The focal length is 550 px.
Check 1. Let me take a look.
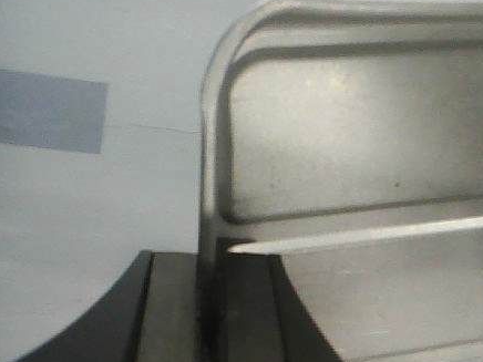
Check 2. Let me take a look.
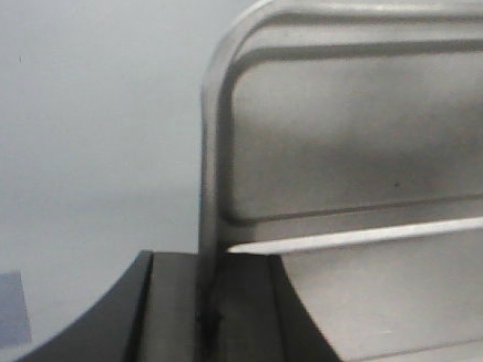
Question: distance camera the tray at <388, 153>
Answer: 162mm

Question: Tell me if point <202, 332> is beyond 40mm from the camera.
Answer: Yes

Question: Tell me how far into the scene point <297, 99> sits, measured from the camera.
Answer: 144mm

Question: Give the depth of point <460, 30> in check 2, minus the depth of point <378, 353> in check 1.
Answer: -48mm

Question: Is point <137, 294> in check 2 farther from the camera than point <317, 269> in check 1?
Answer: No

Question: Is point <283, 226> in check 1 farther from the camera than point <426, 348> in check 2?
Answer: No

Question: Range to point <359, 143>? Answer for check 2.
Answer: 159mm

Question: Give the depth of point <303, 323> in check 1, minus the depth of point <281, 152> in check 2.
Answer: -54mm

